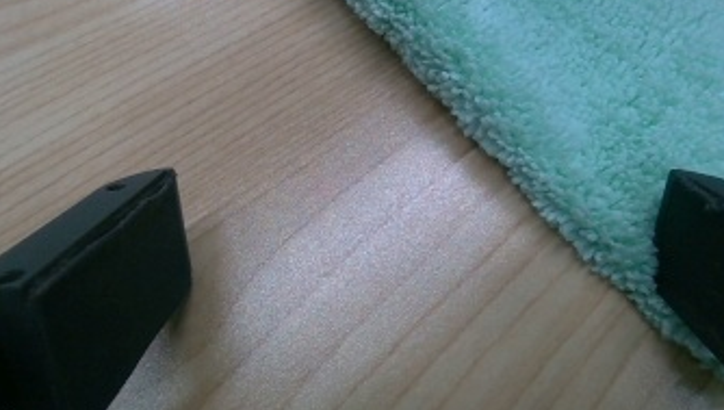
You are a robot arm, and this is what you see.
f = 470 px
Input: Say the depth of the spot at x=252, y=372.
(a) 0.05 meters (b) 0.09 meters (c) 0.02 meters
Output: (b)
Input: Where along the depth axis is the spot at x=252, y=146, counting from the camera?
(a) 0.11 meters (b) 0.07 meters
Output: (a)
Input: What's the range from the camera to the spot at x=224, y=313?
(a) 0.16 meters (b) 0.09 meters
Output: (b)
Input: What distance separates the spot at x=527, y=59 from the camera?
(a) 0.06 meters (b) 0.10 meters
Output: (b)
Input: what depth is the spot at x=649, y=98 at
(a) 0.10 meters (b) 0.21 meters
Output: (a)
Input: Can you tell how far the spot at x=493, y=107 is from the camera?
(a) 0.06 meters (b) 0.09 meters
Output: (b)
Input: From where this photo was taken, how far away is the spot at x=358, y=170?
(a) 0.97 meters (b) 0.11 meters (c) 0.46 meters (d) 0.22 meters
Output: (b)
Input: In three-dimensional space, how far apart are the spot at x=252, y=372 and the spot at x=527, y=59?
(a) 0.08 meters (b) 0.04 meters (c) 0.02 meters
Output: (a)
